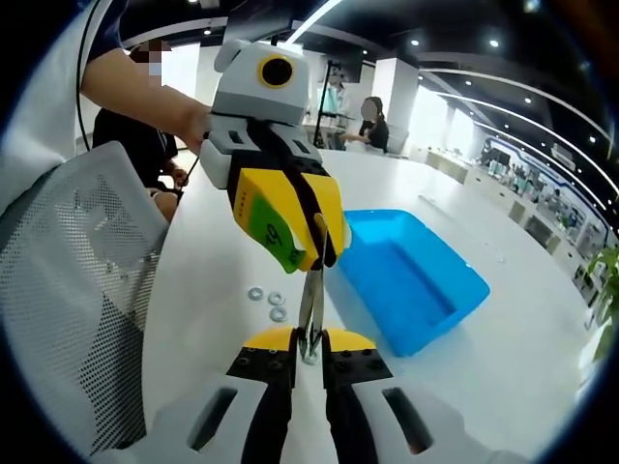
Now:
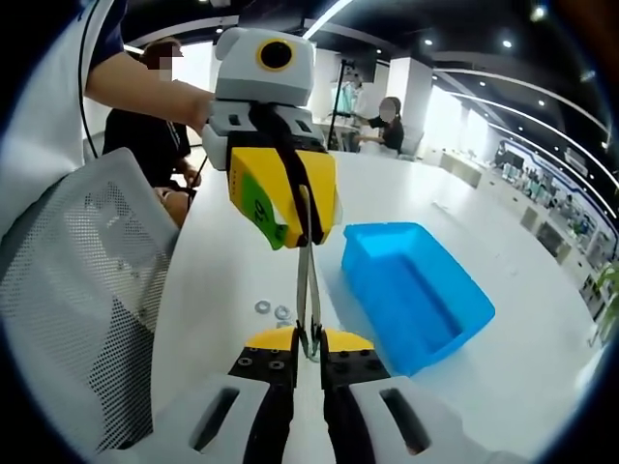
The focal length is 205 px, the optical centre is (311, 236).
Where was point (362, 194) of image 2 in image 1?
[349, 188]
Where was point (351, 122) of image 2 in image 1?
[337, 122]
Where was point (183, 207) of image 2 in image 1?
[171, 206]
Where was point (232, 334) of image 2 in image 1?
[225, 323]
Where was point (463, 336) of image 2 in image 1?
[458, 314]
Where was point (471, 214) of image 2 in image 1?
[458, 206]
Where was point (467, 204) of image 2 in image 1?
[455, 198]
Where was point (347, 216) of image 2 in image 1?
hidden
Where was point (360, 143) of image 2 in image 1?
[345, 143]
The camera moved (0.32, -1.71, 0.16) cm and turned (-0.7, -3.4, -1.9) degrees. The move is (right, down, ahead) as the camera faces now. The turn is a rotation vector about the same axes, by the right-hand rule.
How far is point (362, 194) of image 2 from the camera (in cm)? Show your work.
In image 1: (349, 188)
Lens distortion: small
Without the rotation = (349, 188) rotated by (0.7, 3.4, 1.9) degrees = (364, 186)
Parallax in y = 186 − 194 = -8 px, too small to triangulate
Depth by eye ≈ 44.4 cm
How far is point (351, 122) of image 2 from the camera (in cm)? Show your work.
In image 1: (337, 122)
Lens distortion: too large to triangulate
Depth by eye ≈ 212.5 cm
